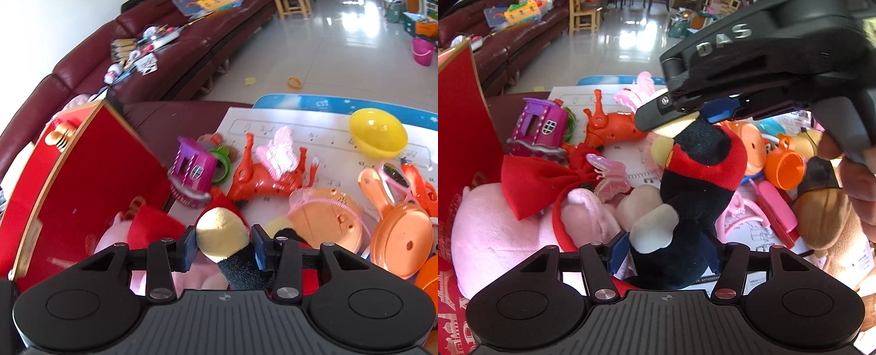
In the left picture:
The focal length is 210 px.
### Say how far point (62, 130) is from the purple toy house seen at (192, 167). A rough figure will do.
About 31 cm

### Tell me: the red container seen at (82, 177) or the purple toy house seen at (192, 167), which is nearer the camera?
The red container

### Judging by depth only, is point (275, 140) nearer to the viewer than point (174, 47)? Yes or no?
Yes

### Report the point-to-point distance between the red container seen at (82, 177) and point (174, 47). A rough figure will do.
About 126 cm

